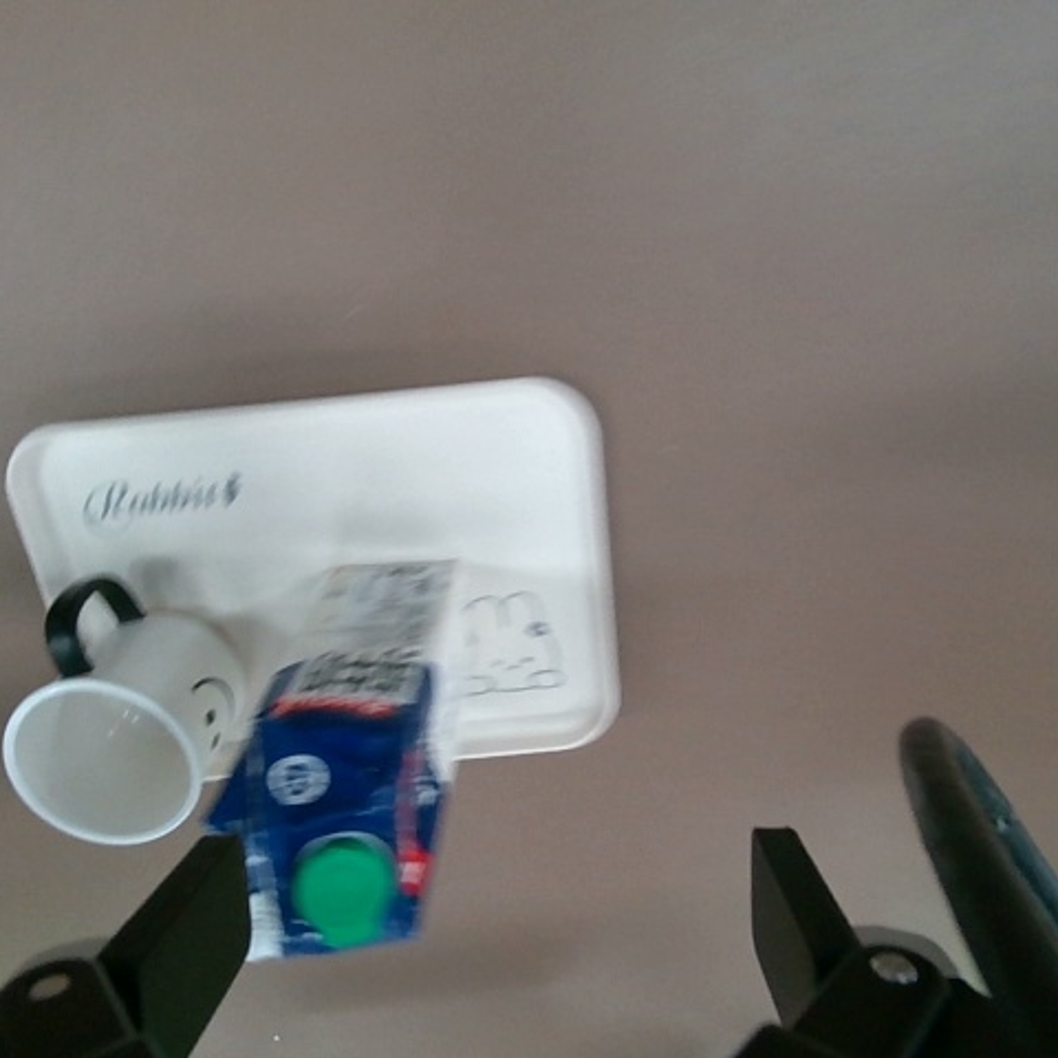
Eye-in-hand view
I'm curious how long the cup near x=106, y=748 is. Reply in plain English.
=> 12.0 centimetres or so.
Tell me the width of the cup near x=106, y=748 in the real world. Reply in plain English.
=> roughly 8.4 centimetres
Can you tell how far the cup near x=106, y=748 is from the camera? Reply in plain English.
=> I'd estimate 47.1 centimetres.
